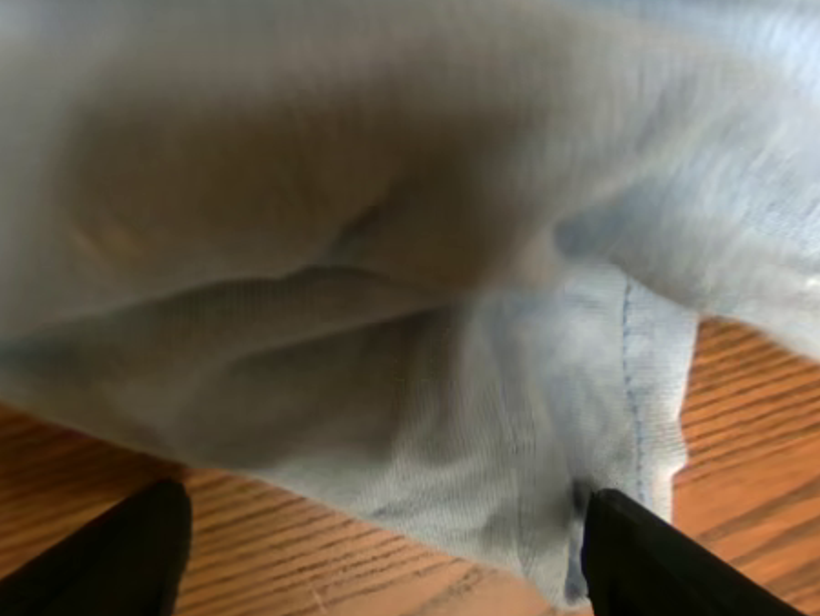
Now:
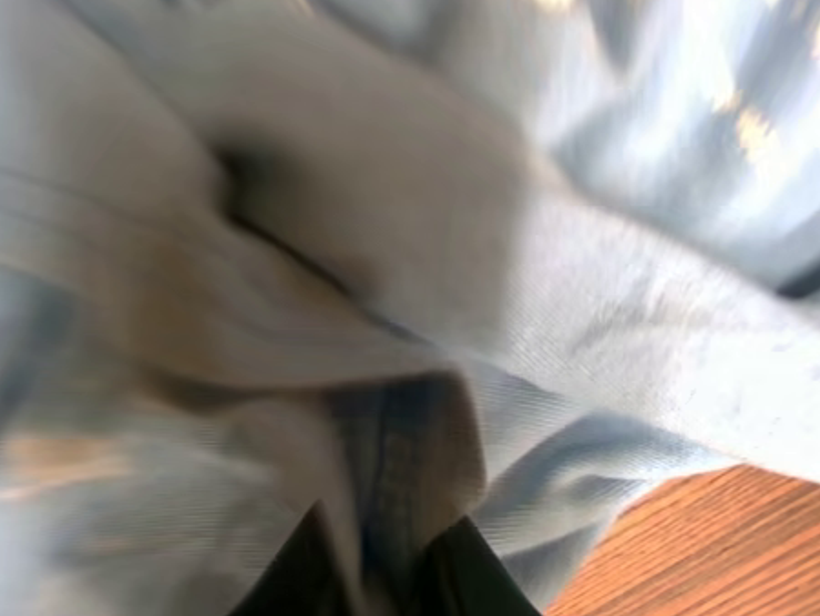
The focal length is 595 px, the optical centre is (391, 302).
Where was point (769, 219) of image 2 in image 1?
out of view
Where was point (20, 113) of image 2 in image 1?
out of view
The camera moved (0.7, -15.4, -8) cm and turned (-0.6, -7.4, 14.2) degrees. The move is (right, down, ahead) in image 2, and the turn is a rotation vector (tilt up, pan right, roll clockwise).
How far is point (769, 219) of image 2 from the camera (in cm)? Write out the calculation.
In image 1: out of view, so can't triangulate
Depth by eye ≈ 12.2 cm
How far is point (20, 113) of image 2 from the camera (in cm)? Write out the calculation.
In image 1: out of view, so can't triangulate
Depth by eye ≈ 10.7 cm
